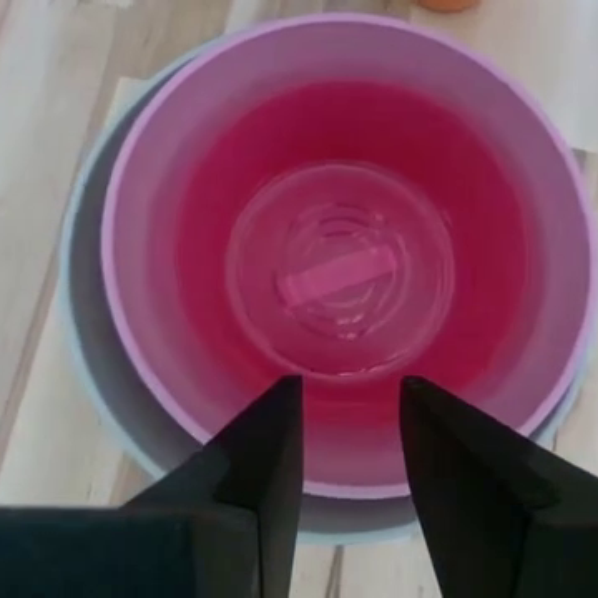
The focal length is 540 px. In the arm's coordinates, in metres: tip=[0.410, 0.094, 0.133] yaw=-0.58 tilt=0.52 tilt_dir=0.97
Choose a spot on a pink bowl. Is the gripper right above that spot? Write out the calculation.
Pink bowl: at (348, 226)
Going straight down, the gripper lands at: (325, 392)
Gap right in the picture ≈ 0.010 m
Gap up in the picture ≈ 0.069 m
Picture right, in the arm's axes = (cos(yaw), sin(yaw)) = (cos(-0.58), sin(-0.58)) = (0.836, -0.548)
Picture up, in the arm's axes = (-sin(yaw), cos(yaw)) = (0.548, 0.836)
Move = gap right × picture right + gap up × picture up = 0.010 × (0.836, -0.548) + 0.069 × (0.548, 0.836) = (0.046, 0.052) m
Goal = tip + move = (0.410, 0.094) + (0.046, 0.052) = (0.456, 0.146) m
Length of the move = √(0.046² + 0.052²) = 0.069 m
Lined up (within 0.02 m)? 0.069 ≥ 0.02, so no
